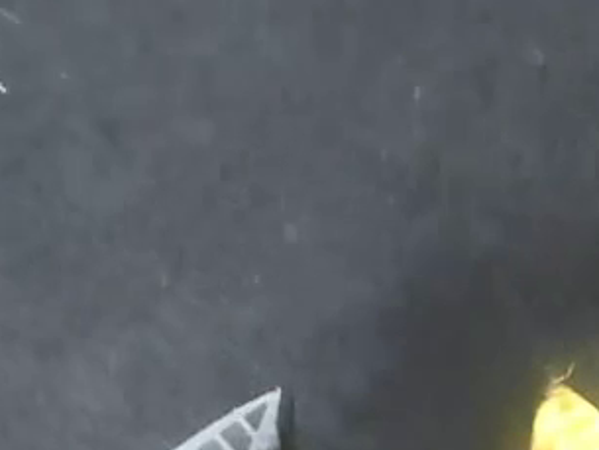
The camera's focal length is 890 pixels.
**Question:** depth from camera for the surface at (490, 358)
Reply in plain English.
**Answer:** The estimated depth of the surface at (490, 358) from the camera is 15.7 cm.

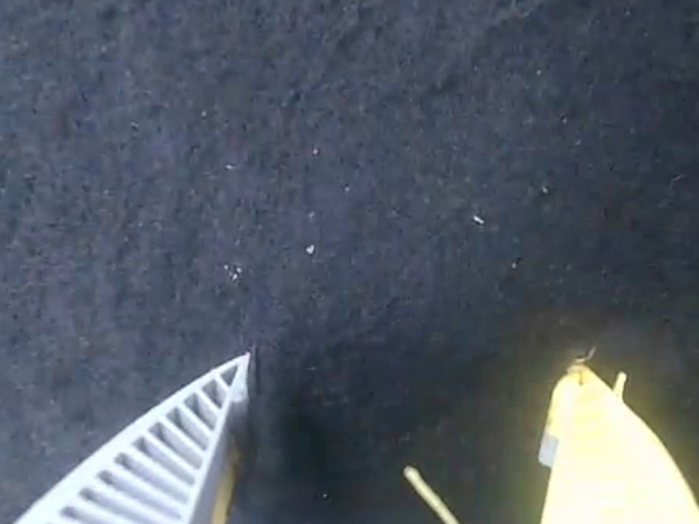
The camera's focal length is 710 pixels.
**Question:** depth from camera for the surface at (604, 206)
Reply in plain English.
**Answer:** The estimated depth of the surface at (604, 206) from the camera is 13.8 cm.

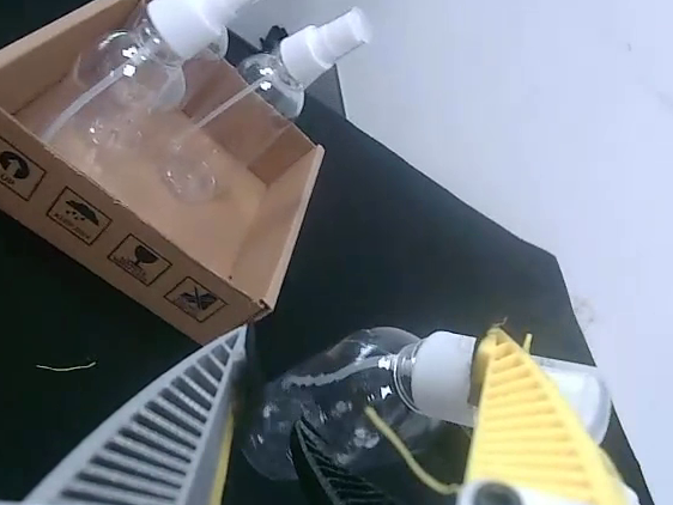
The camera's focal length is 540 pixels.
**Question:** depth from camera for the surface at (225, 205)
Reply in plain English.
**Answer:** The estimated depth of the surface at (225, 205) from the camera is 35.7 cm.

